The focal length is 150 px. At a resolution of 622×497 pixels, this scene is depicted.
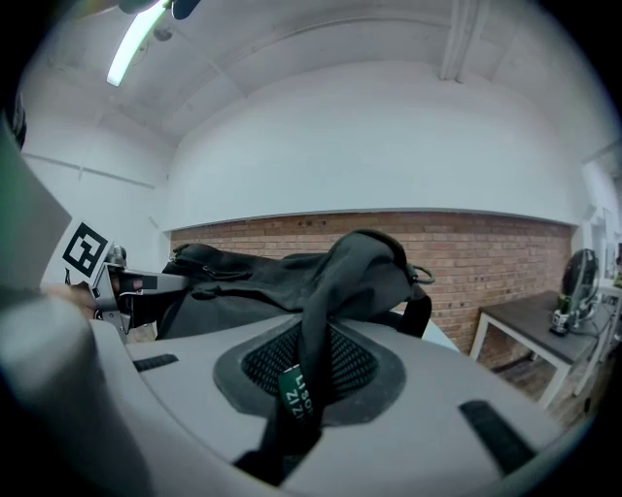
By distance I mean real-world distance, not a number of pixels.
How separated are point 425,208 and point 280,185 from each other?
0.963 meters

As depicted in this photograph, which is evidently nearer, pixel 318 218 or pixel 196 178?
pixel 318 218

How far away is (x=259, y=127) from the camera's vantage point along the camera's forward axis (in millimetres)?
1083

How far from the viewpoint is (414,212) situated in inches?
32.76

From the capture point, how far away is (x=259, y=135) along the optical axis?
1080 millimetres

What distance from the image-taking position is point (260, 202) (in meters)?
1.053

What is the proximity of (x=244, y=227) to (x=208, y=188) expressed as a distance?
61.9cm

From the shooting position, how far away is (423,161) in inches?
28.15

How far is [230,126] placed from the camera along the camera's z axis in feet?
3.977

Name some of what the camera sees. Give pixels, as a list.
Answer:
- bag (254,282)

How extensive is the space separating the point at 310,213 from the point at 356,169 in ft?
1.337

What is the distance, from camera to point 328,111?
894 mm

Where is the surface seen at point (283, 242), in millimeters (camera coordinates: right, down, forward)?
(-235, -28, 1121)

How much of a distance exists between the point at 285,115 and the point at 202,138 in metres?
1.293

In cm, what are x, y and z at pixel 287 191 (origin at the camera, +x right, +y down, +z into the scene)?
(-18.6, -38.1, 98.7)

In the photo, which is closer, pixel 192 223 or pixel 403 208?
pixel 403 208

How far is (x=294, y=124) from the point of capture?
978 millimetres

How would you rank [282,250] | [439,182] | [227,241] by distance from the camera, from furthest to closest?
1. [227,241]
2. [282,250]
3. [439,182]
